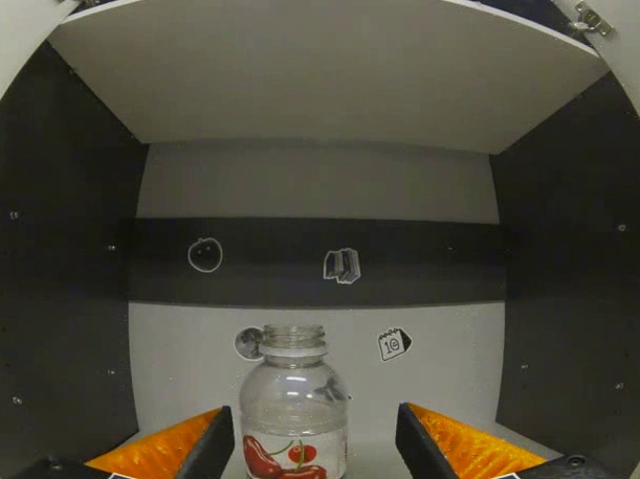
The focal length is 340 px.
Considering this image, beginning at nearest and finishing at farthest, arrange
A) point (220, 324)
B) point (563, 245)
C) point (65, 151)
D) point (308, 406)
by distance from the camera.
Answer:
point (308, 406)
point (65, 151)
point (563, 245)
point (220, 324)

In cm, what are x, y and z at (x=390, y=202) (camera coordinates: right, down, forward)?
(8.2, -5.0, 38.3)

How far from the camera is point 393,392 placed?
0.342 meters

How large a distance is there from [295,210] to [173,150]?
179mm

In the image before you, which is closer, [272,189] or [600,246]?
[600,246]

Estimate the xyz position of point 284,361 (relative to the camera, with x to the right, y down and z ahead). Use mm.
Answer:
(-18, 68, 155)

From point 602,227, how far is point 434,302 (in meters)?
0.213

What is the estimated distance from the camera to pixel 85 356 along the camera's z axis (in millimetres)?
238

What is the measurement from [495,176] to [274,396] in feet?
1.342

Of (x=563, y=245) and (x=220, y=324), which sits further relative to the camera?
(x=220, y=324)

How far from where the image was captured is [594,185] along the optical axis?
22.3cm

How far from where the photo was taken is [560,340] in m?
0.257

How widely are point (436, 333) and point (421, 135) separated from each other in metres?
0.265

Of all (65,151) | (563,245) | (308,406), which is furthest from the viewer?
(563,245)

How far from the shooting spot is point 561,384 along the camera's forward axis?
0.784 feet

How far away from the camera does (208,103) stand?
0.987 feet

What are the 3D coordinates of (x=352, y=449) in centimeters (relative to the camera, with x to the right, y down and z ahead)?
(3.9, 27.8, 32.0)

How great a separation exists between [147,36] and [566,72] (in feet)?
1.170

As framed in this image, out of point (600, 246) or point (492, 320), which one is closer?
point (600, 246)

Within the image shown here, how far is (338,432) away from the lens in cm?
14.7

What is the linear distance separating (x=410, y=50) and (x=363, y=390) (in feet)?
1.266

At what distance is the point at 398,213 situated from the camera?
0.381 meters

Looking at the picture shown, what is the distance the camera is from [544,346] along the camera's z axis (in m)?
0.282
